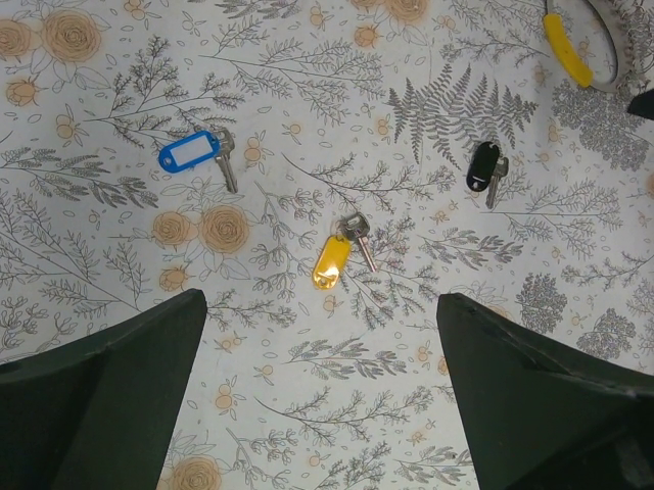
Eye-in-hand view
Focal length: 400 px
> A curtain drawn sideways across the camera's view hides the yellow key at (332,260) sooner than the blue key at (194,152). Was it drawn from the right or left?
right
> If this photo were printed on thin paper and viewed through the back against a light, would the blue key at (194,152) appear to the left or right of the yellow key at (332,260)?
right
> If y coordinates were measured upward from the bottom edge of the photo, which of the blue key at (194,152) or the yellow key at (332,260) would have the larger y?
the blue key
